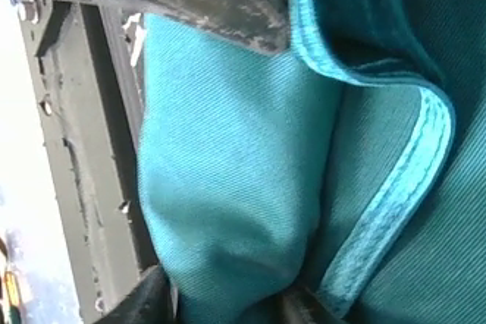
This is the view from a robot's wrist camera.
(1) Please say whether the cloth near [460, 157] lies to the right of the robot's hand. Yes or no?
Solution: Yes.
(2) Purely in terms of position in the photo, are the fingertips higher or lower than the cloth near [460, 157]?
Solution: Lower.
